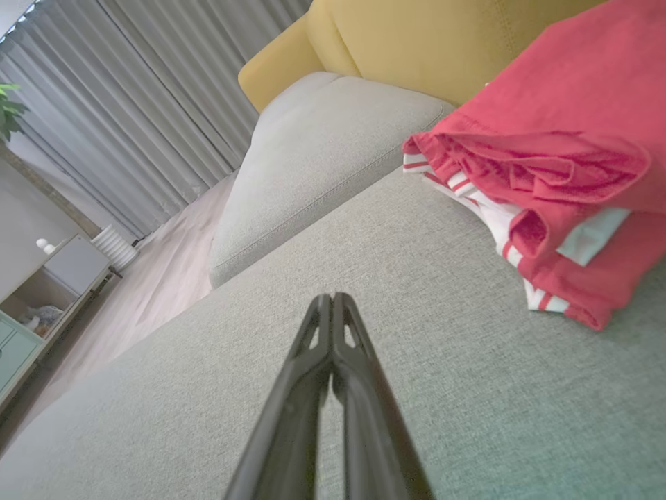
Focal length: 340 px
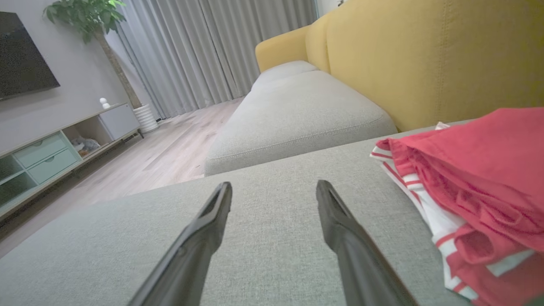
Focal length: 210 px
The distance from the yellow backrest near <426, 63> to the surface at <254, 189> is 45.4 cm.
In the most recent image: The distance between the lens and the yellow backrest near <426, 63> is 45.9 cm.
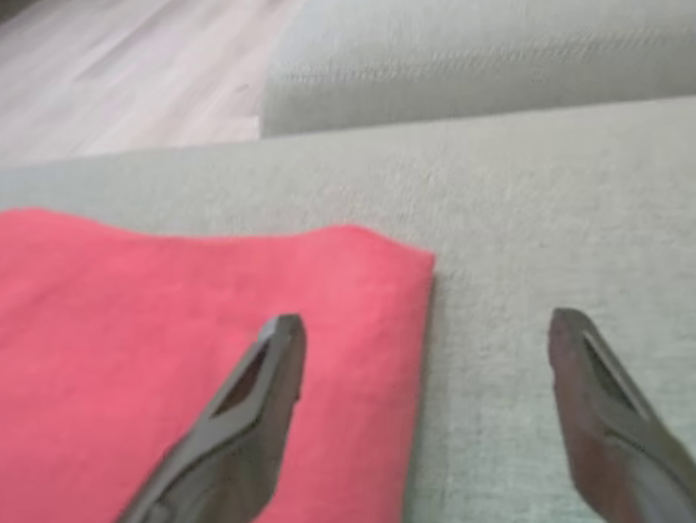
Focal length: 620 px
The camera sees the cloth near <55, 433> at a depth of 14.5 cm.
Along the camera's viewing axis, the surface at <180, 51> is 170.4 cm out.
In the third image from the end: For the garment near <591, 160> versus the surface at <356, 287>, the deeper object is the surface at <356, 287>.
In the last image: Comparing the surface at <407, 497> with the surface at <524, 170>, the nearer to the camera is the surface at <407, 497>.
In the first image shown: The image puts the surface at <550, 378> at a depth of 13.4 cm.
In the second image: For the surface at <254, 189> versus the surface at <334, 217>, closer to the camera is the surface at <334, 217>.
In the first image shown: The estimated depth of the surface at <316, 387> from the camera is 7.3 cm.
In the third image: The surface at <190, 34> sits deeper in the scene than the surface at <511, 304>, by 159.8 cm.
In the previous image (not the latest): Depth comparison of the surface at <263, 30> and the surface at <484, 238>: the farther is the surface at <263, 30>.
